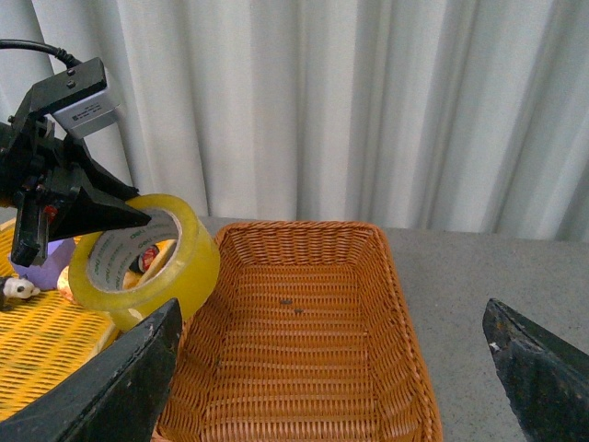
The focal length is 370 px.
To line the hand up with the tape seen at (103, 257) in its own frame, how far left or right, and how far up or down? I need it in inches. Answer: 6.8 left, then 4.3 down
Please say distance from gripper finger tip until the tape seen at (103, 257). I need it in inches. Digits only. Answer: 10.8
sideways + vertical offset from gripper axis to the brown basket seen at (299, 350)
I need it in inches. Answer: 0.1 left, then 10.5 down
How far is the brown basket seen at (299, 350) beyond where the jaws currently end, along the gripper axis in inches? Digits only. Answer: 8.6
